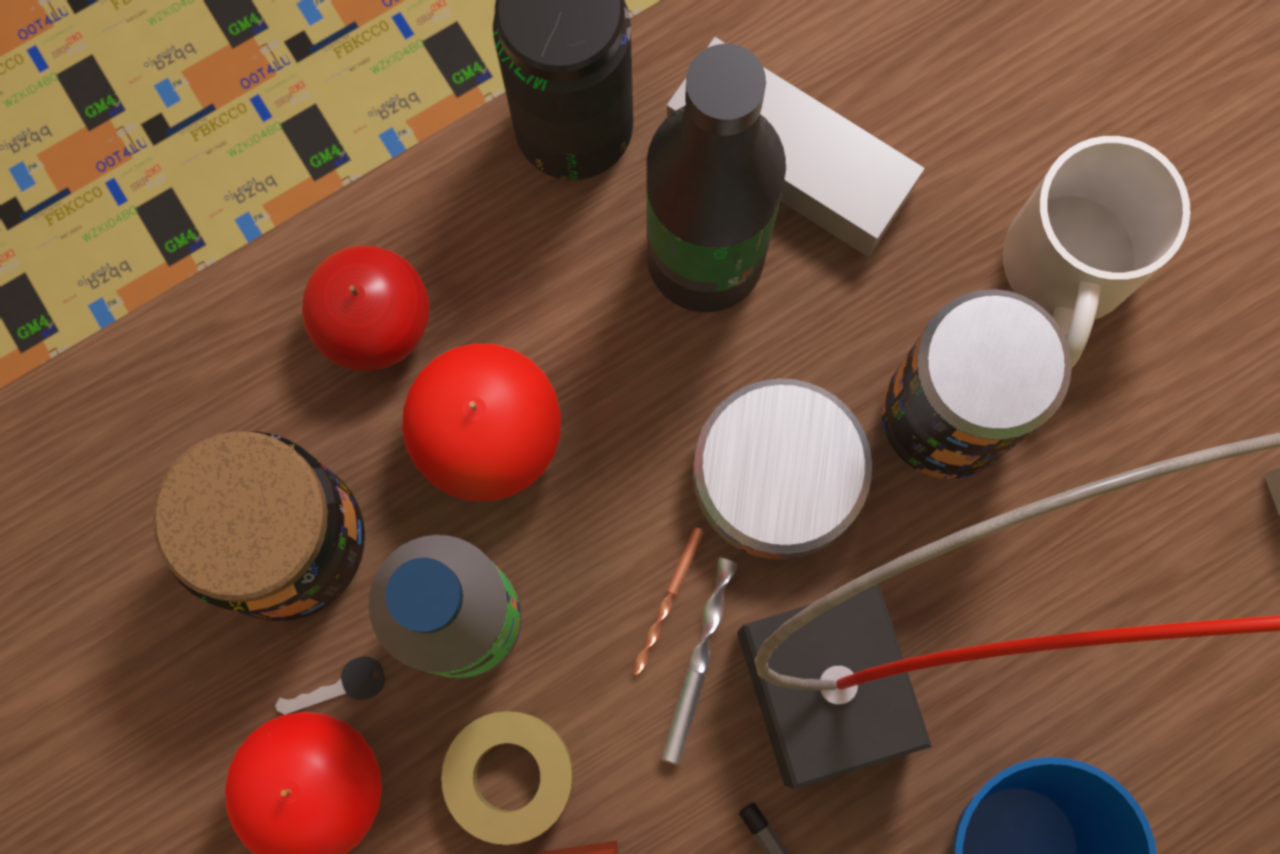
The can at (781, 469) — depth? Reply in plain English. That's 79.2 centimeters.
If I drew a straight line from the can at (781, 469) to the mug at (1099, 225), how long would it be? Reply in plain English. About 21.3 centimeters, straight-line.
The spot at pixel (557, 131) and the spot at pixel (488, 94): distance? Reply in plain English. Close to 107.9 centimeters.
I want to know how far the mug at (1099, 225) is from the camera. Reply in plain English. The camera is 84.5 centimeters from the mug at (1099, 225).
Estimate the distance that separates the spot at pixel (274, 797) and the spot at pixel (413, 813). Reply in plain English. They're about 8.4 centimeters apart.
